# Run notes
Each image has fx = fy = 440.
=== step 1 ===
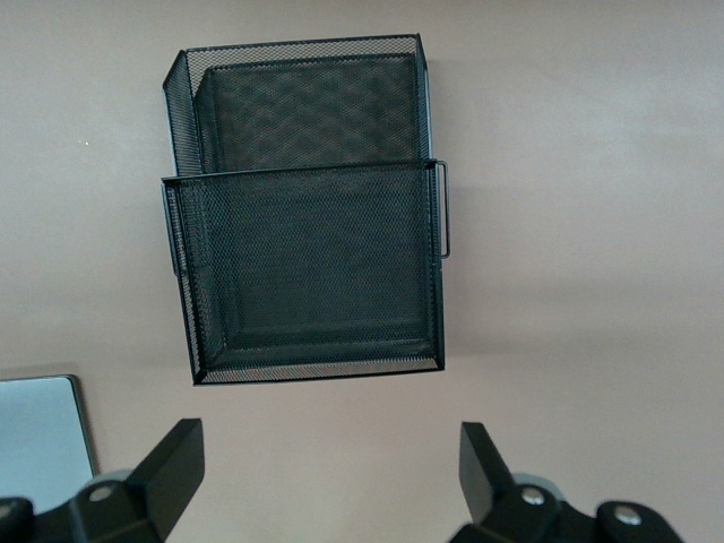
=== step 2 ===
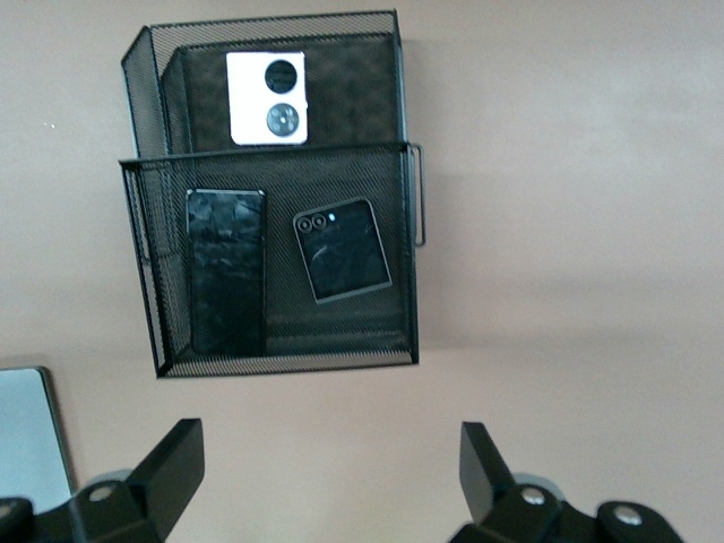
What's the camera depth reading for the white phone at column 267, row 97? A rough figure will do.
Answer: Roughly 18 inches
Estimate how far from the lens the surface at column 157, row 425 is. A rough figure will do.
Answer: Roughly 23 inches
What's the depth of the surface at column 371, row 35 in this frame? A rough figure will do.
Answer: Roughly 19 inches
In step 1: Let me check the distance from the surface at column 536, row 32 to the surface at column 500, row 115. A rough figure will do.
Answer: Roughly 4 inches
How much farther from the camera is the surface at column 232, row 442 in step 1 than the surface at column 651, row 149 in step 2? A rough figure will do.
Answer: 4 inches
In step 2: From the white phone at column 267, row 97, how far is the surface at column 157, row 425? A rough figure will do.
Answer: Roughly 18 inches
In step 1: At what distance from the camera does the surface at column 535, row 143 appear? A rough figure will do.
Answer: Roughly 21 inches
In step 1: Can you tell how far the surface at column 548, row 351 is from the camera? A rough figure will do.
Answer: Roughly 23 inches
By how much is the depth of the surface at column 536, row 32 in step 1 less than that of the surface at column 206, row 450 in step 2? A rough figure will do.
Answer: 3 inches
